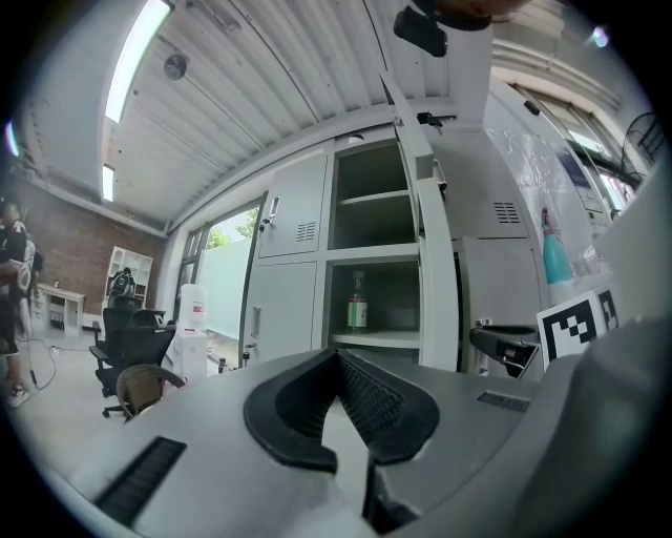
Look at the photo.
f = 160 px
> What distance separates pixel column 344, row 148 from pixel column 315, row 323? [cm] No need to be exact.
64
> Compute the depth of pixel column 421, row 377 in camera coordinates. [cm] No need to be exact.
6
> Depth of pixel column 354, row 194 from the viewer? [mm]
668
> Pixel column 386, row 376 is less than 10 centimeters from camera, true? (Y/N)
Y
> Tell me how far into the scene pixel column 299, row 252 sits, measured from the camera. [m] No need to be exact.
0.50
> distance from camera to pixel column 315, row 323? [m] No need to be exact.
0.42
